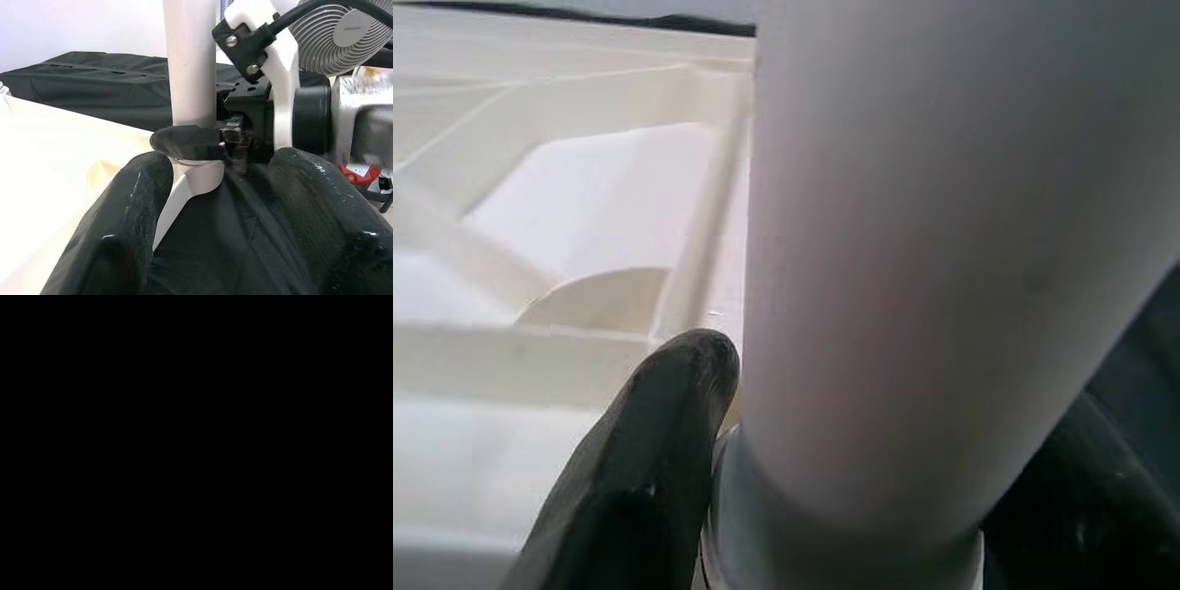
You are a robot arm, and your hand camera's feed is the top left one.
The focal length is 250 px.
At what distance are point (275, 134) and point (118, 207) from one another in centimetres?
11.2

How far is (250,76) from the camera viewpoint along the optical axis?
0.483ft

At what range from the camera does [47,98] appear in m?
0.438

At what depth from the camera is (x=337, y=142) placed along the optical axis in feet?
0.476

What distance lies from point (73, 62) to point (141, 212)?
598 millimetres

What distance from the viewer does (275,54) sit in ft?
0.435

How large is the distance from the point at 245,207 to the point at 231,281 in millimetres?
72

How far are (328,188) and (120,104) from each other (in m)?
0.389

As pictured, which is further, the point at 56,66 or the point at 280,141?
the point at 56,66

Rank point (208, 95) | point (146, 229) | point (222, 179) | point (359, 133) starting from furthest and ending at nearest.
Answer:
1. point (222, 179)
2. point (208, 95)
3. point (359, 133)
4. point (146, 229)

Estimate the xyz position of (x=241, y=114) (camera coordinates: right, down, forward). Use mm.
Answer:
(29, -22, 166)

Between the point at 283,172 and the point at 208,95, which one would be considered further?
the point at 208,95

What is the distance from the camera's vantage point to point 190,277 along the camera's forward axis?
0.185 m

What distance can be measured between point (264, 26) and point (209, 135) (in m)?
0.075

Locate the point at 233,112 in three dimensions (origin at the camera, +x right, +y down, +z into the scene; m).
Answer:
(0.024, -0.024, 0.170)

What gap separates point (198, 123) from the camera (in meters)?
0.204

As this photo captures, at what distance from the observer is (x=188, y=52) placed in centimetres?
18.0

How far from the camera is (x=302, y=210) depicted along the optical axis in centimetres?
7.2

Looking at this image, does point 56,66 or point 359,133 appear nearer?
point 359,133

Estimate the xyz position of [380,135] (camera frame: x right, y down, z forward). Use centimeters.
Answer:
(9.7, -0.6, 13.1)

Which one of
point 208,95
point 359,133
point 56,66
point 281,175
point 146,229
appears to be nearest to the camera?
point 146,229

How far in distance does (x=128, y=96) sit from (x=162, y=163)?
360mm

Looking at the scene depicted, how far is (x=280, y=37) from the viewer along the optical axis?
0.135 m
